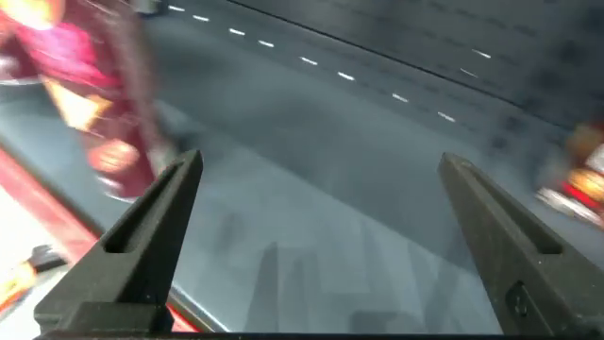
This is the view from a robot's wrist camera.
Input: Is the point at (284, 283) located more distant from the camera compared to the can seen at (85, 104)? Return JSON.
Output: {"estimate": true}
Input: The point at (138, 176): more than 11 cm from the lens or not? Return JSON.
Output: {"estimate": true}
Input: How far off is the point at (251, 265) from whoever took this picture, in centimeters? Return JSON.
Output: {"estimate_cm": 23.1}
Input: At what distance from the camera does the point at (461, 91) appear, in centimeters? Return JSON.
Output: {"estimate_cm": 30.7}
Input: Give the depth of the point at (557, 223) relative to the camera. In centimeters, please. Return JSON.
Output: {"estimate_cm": 27.2}
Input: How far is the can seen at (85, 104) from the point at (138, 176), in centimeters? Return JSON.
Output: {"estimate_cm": 6.6}
